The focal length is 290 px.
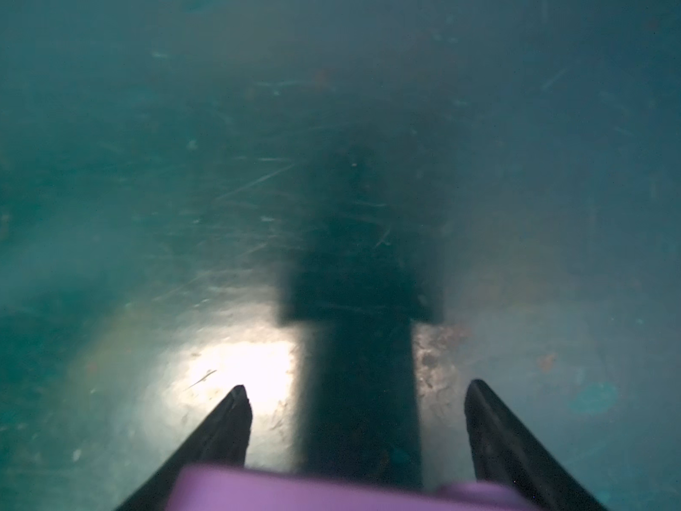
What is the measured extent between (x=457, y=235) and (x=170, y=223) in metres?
0.105

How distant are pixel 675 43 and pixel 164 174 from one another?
0.564 ft

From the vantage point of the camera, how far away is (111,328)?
0.120m

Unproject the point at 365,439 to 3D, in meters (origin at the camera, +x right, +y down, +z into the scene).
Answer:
(0.012, 0.076, 0.132)

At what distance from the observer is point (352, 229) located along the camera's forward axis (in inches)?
4.09

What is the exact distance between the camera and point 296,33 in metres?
0.086

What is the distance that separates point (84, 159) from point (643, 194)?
0.644 ft

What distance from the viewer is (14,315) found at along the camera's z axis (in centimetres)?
11.9

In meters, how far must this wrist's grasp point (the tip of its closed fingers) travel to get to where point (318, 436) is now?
0.048

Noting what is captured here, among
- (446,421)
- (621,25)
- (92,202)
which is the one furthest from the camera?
(446,421)

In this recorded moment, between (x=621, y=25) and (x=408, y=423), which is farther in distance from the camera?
(x=408, y=423)

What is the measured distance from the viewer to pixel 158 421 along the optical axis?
0.132 meters

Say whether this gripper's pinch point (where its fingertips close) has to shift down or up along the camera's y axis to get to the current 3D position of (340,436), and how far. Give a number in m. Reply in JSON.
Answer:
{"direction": "down", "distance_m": 0.030}

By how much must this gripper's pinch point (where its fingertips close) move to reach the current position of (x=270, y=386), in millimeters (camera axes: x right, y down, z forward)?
(-32, 7, 28)

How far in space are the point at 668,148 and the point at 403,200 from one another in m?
0.092

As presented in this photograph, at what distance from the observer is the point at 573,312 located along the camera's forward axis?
112 mm

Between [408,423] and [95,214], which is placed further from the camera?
[408,423]

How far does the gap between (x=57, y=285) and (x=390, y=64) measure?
0.472ft

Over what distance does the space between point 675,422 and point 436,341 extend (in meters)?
0.117

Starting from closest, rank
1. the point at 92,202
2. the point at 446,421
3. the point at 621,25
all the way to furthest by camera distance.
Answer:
the point at 621,25, the point at 92,202, the point at 446,421

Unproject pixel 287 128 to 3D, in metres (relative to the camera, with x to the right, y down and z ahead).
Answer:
(-0.017, -0.040, 0.094)

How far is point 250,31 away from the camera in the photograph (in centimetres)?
8.6

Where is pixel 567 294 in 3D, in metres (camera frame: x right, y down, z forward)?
(0.089, 0.014, 0.110)

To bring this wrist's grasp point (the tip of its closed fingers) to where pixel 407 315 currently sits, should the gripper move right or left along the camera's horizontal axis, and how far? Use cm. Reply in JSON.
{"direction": "right", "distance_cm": 2.4}

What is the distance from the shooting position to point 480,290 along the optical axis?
0.361 feet

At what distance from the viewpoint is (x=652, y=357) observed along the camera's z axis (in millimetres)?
118
